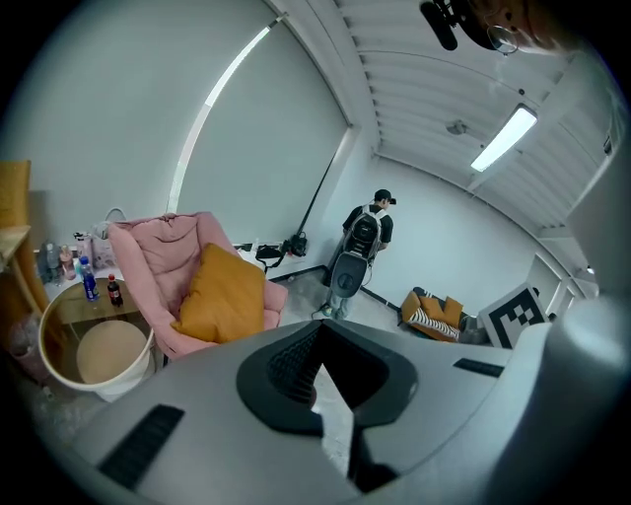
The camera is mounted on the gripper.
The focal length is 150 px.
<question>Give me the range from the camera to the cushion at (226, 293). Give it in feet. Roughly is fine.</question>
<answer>2 ft</answer>
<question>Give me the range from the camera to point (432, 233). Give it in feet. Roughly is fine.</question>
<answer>7 ft</answer>
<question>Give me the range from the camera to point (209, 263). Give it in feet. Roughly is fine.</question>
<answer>2 ft</answer>
